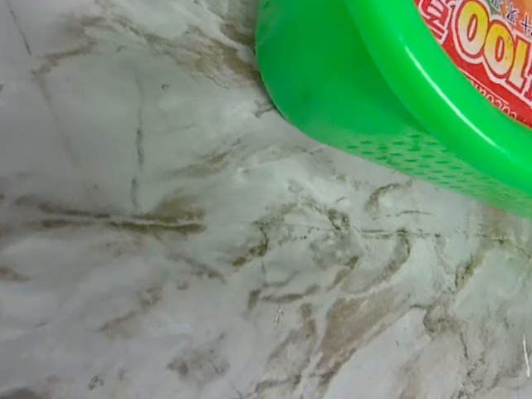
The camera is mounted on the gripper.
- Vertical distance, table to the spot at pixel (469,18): 58 mm.
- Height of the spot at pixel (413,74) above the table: 93 mm.
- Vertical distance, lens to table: 169 mm.
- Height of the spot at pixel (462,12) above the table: 58 mm.
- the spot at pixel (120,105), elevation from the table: 0 mm.
